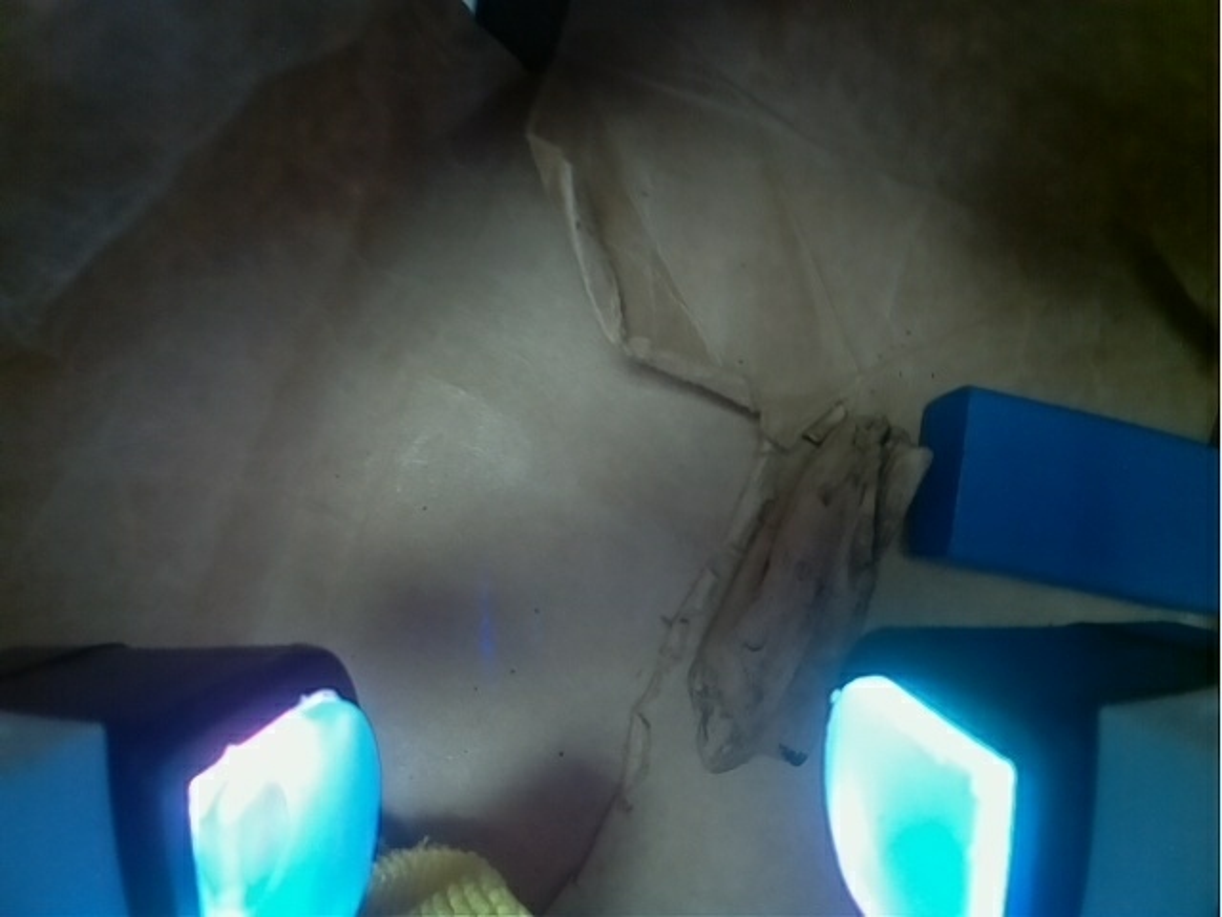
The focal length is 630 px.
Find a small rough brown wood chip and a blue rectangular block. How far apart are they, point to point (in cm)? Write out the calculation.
Small rough brown wood chip: pixel (793, 583), depth ~ 9.7 cm
Blue rectangular block: pixel (1070, 493), depth ~ 9.9 cm
Gap across the image ~ 5.0 cm
Depth gap = 9.9 - 9.7 = 0.2 cm
Distance = sqrt(gap across the image**2 + depth gap**2) = sqrt(5.0**2 + 0.2**2) = 5.0 cm
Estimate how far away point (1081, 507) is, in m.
0.098
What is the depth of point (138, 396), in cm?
8.7
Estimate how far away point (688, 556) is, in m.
0.114
